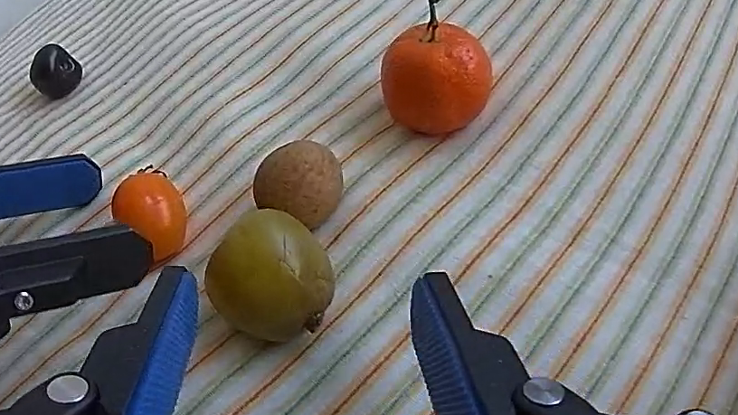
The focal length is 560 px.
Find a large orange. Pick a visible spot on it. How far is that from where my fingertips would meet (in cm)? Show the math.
Where the fingertips would meet: pixel (302, 298), depth ≈ 12.9 cm
Large orange: pixel (437, 75), depth ≈ 16.7 cm
Forward = object depth − fingertip depth = 16.7 − 12.9 = 3.8 cm
Right of the fingertips ≈ 4.2 cm
Down from the fingertips ≈ -5.8 cm
Total distance = √(forward² + right² + down²) = √(3.8² + 4.2² + (-5.8)²) = 8.1 cm
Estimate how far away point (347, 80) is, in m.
0.210
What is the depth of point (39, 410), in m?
0.066
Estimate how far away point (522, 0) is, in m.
0.216
